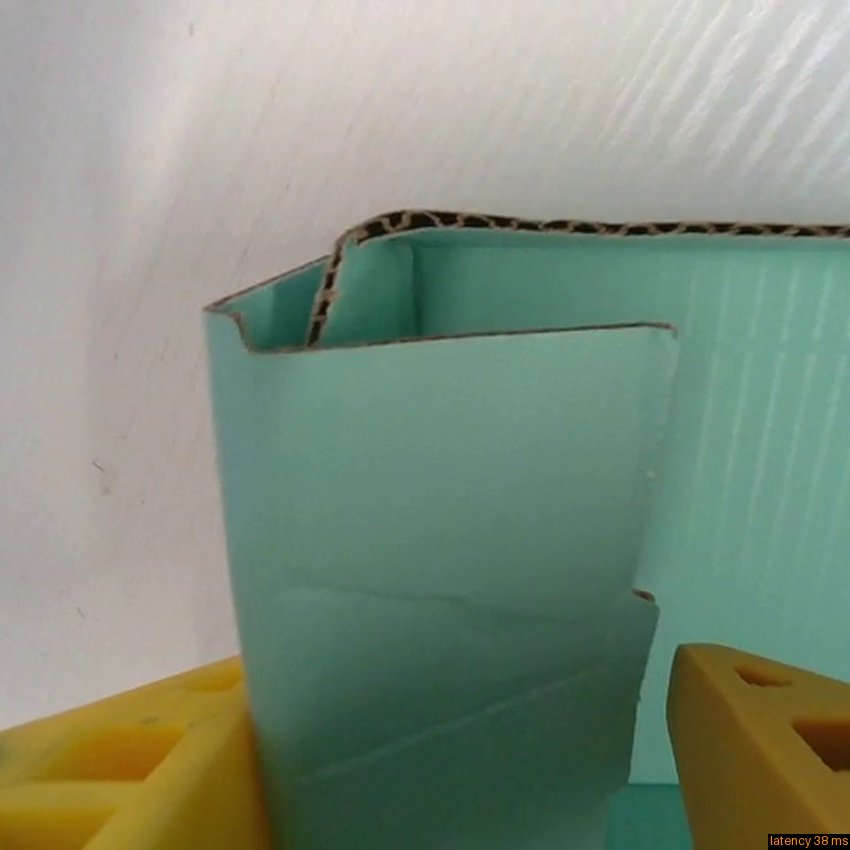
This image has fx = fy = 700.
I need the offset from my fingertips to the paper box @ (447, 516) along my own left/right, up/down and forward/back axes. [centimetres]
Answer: The fingertips will meet the paper box @ (447, 516) after a gripper-frame move of 0.4 cm to the left, 3.6 cm up and 1.4 cm back.
